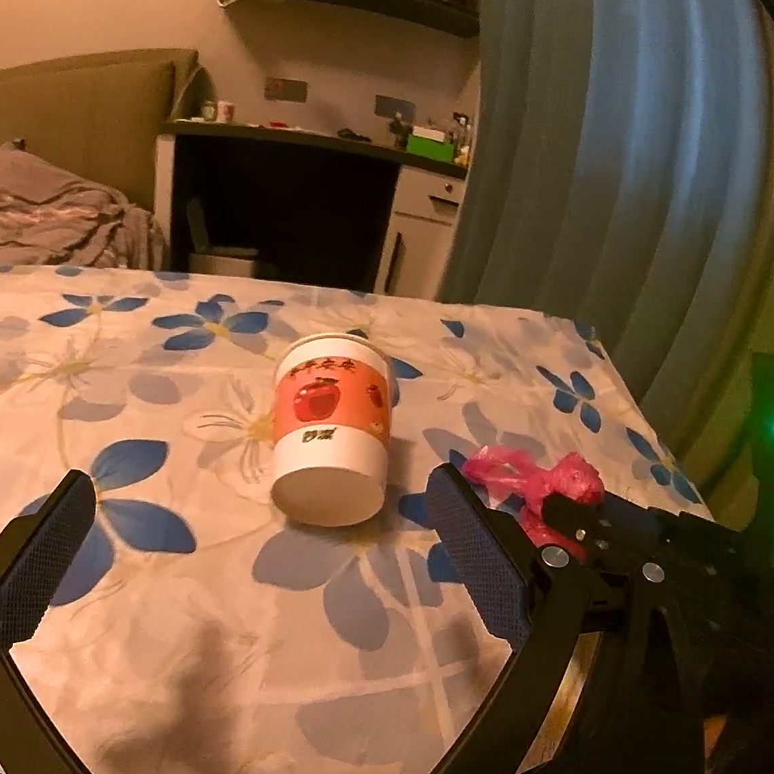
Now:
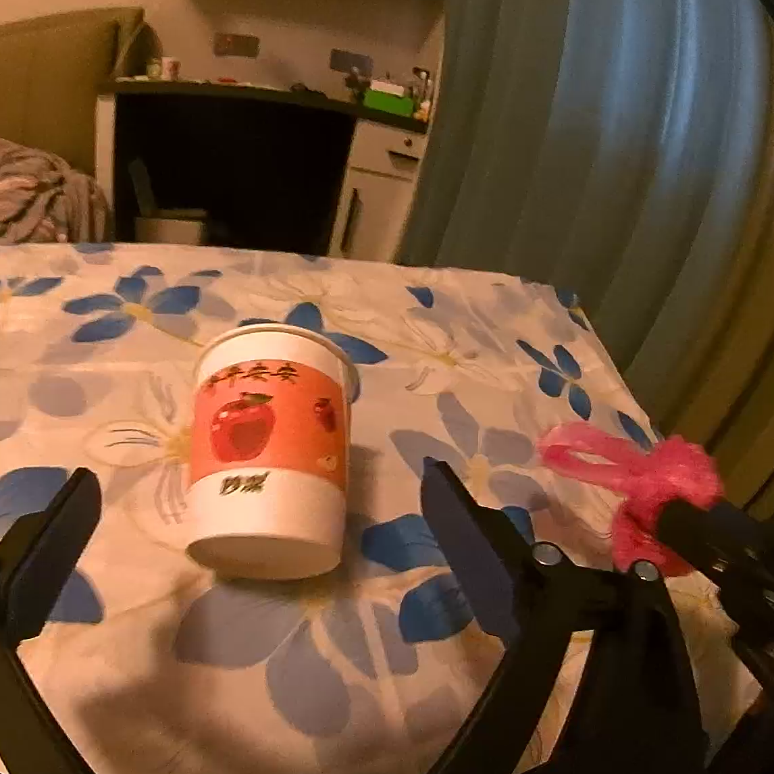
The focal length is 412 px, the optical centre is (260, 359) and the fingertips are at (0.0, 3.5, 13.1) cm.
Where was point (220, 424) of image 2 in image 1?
[301, 398]
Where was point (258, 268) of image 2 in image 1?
[315, 300]
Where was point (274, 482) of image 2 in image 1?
[340, 433]
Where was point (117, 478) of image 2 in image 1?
[208, 449]
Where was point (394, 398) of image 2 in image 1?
[427, 405]
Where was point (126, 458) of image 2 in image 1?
[215, 436]
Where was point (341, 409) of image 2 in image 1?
[386, 396]
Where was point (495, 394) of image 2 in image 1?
[513, 406]
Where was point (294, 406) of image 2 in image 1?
[354, 387]
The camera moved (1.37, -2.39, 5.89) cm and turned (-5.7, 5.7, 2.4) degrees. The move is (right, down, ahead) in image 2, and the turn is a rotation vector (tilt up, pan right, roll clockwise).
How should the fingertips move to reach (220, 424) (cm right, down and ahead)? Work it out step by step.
Match in image 1: (301, 398)
Lens distortion: small
Corrected for the turn = (301, 398) rotated by (5.7, -5.7, -2.4) degrees = (260, 356)
Parallax in y = 356 - 424 = -68 px
Pixels from centre = 356 - 359 = -3 px
Depth = (focal length · move down - pixels from centre · move ahead) / parallax = (412 · (-2.39) - (-3) · 5.89) / (-68) = (-984.68 - (-17.67)) / (-68) = -967.01 / (-68) = 14.2 cm
Right of the camera = (x - centre x) · depth / focal length = (220 - 260) · 14.2 / 412 = -1.4 cm
Down from the camera = (y - centre y) · depth / focal length = (424 - 359) · 14.2 / 412 = 2.2 cm
Offset = (right, down, depth) - fingertips = (-1.4, 2.2, 14.2) - (0.0, 3.5, 13.1) = (-1.4, -1.3, 1.1) cm
If I closed now, would that point be between the fingertips? maybe
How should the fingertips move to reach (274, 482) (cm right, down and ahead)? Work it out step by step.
Match in image 1: (340, 433)
Lens distortion: small
Corrected for the turn = (340, 433) rotated by (5.7, -5.7, -2.4) degrees = (299, 388)
Parallax in y = 388 - 482 = -94 px
Pixels from centre = 388 - 359 = 29 px
Depth = (focal length · move down - pixels from centre · move ahead) / parallax = (412 · (-2.39) - 29 · 5.89) / (-94) = (-984.68 - 170.81) / (-94) = -1155.49 / (-94) = 12.3 cm
Right of the camera = (x - centre x) · depth / focal length = (274 - 260) · 12.3 / 412 = 0.4 cm
Down from the camera = (y - centre y) · depth / focal length = (482 - 359) · 12.3 / 412 = 3.7 cm
Offset = (right, down, depth) - fingertips = (0.4, 3.7, 12.3) - (0.0, 3.5, 13.1) = (0.4, 0.2, -0.8) cm
If I closed now, would that point be between the fingertips? yes
